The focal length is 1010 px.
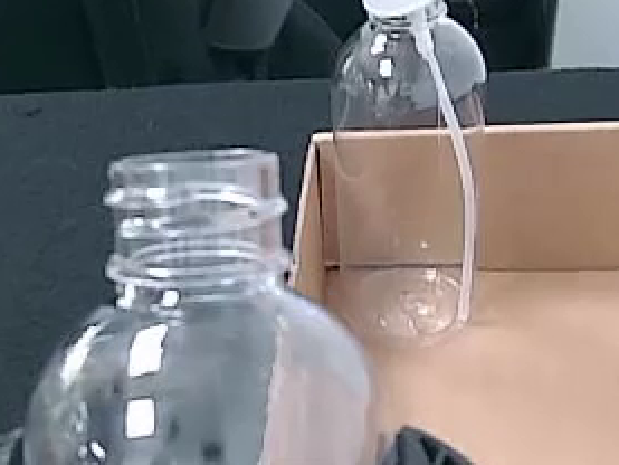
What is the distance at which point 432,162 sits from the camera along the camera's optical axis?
30.0 centimetres

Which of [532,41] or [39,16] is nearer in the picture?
[39,16]

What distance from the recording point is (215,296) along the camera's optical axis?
0.378 feet

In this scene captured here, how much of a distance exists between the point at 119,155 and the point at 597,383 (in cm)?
23.3

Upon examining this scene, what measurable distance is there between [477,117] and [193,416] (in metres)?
0.21

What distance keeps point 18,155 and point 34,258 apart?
0.284 ft

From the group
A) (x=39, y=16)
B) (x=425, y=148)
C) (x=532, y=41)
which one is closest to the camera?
(x=425, y=148)

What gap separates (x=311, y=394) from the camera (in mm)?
114

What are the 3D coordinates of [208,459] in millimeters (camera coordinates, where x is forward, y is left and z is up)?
(107, 11, -24)

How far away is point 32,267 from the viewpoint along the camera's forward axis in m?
0.38

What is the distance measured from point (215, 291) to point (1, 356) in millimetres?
248

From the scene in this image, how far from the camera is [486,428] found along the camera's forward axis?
29.5 cm

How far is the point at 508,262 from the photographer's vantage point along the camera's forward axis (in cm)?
35.2

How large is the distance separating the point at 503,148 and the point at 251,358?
232mm

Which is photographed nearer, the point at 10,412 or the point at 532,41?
the point at 10,412

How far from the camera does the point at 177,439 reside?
10.7cm

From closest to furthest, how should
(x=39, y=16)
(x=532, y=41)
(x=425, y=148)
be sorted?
1. (x=425, y=148)
2. (x=39, y=16)
3. (x=532, y=41)

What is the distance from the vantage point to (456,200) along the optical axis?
31.0 centimetres

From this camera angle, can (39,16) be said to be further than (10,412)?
Yes

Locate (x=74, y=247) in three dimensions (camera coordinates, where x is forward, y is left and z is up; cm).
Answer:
(39.2, 9.2, -0.6)

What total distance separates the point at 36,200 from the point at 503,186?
198 millimetres

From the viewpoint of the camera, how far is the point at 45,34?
731 mm

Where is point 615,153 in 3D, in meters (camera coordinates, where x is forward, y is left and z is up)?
(0.327, -0.094, 0.024)
